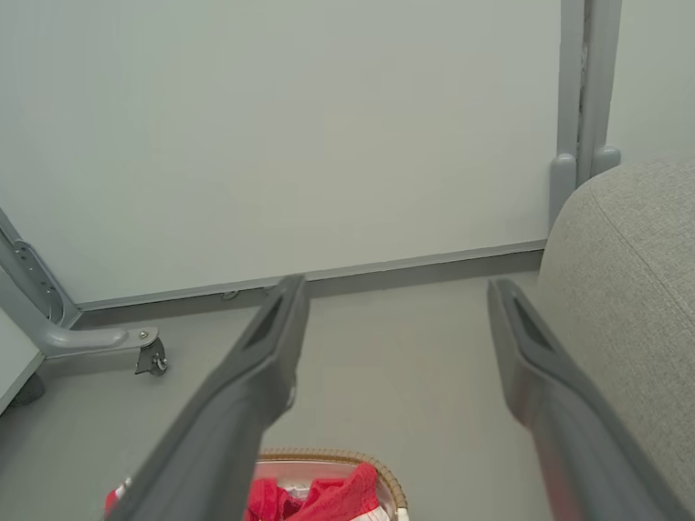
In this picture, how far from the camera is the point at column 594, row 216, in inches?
around 15.8 inches
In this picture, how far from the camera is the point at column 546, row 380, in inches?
around 3.1 inches
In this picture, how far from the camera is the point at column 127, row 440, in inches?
around 29.1 inches
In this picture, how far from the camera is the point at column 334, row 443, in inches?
around 25.2 inches
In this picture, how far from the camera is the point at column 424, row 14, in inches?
around 23.5 inches
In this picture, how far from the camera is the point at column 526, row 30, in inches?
around 23.5 inches
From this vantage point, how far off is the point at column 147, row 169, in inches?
around 30.1 inches
